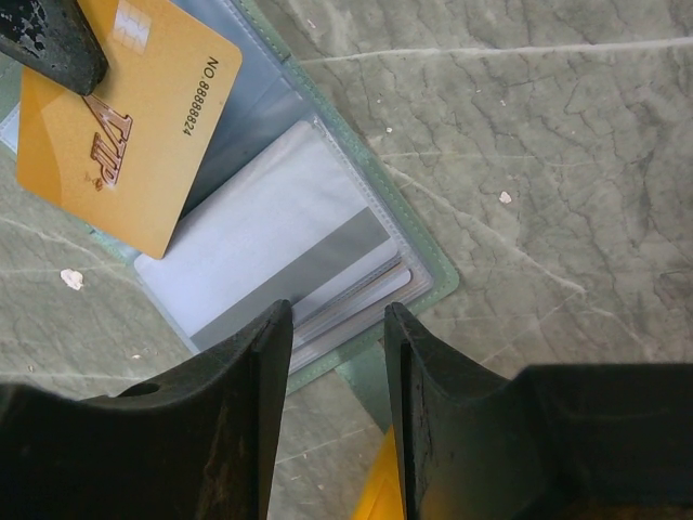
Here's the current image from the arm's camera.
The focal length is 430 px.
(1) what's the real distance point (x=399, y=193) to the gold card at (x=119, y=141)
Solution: Approximately 3.6 inches.
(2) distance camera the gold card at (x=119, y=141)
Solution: Approximately 5.0 inches.
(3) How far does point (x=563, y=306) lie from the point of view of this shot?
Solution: Approximately 6.3 inches.
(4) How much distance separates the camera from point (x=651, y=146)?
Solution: Approximately 5.6 inches.
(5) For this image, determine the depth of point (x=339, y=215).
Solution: Approximately 5.5 inches.
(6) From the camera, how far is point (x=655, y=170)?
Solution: Approximately 5.7 inches.
